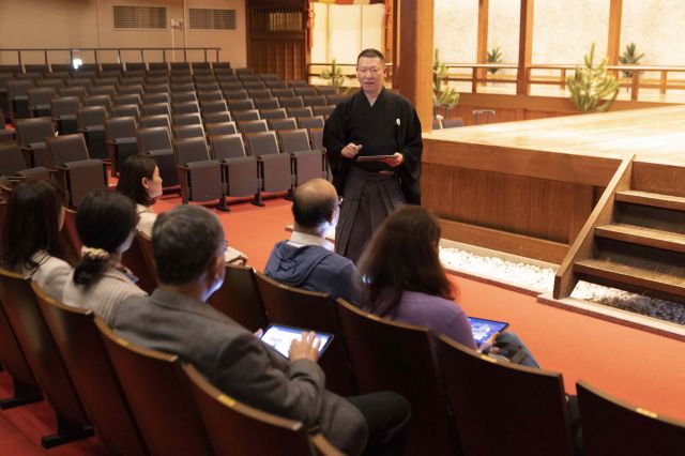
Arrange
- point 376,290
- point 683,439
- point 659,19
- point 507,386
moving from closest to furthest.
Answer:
point 683,439, point 507,386, point 376,290, point 659,19

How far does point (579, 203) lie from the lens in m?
5.11

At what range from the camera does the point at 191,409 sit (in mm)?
1746

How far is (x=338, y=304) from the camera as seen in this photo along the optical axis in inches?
93.3

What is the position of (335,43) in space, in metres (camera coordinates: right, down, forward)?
(-0.16, -4.19, 17.97)

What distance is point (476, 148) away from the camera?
5.47 meters

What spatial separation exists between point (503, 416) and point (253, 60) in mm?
16560

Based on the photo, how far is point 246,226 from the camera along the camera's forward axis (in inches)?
256

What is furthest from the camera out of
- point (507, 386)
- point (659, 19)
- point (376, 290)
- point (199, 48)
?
point (199, 48)

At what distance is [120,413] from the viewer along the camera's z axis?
215 cm

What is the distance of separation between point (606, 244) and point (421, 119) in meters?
1.81

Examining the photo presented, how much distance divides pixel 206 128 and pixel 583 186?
14.5 ft

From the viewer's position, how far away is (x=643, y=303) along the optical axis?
4578 mm

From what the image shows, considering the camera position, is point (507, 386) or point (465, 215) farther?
point (465, 215)

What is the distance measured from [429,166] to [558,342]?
2346mm

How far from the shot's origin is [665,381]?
3.45m

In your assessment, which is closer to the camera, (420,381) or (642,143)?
(420,381)

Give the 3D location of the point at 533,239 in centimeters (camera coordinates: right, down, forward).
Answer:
(129, 8, 534)

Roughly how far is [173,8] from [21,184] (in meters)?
15.1

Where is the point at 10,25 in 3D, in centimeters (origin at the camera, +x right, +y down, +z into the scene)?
(-635, -388, 1516)

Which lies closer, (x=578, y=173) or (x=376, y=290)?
(x=376, y=290)

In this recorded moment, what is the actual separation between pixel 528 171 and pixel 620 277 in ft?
3.50

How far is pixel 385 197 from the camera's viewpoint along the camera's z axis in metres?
4.29
